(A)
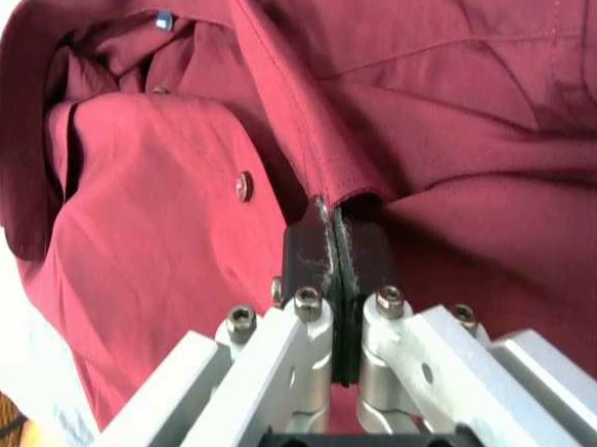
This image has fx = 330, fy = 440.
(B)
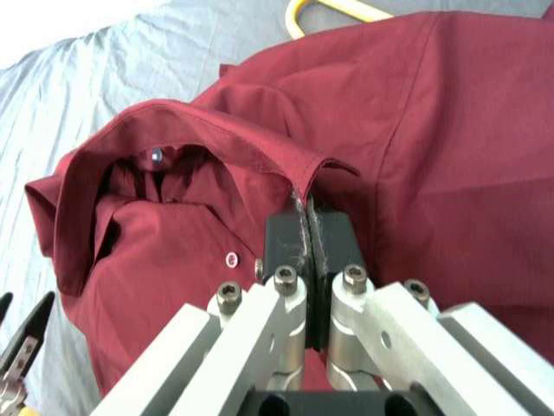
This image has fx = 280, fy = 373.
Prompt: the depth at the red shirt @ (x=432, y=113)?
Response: Estimated at 0.200 meters.

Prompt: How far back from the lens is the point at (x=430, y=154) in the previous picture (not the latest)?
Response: It's roughly 0.148 meters from the lens.

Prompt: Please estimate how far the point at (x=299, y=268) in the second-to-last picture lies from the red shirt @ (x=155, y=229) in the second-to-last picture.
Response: Somewhere around 0.128 meters.

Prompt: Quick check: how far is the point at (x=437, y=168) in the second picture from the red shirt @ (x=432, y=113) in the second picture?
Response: Close to 0.031 meters.

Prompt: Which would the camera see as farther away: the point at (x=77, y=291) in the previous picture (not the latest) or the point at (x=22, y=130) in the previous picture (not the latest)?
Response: The point at (x=22, y=130) in the previous picture (not the latest) is the farther one.

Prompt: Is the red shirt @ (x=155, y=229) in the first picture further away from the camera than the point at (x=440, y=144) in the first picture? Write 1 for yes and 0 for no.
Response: 1

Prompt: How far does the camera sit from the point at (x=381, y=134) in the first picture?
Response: The camera is 0.157 meters from the point at (x=381, y=134) in the first picture.

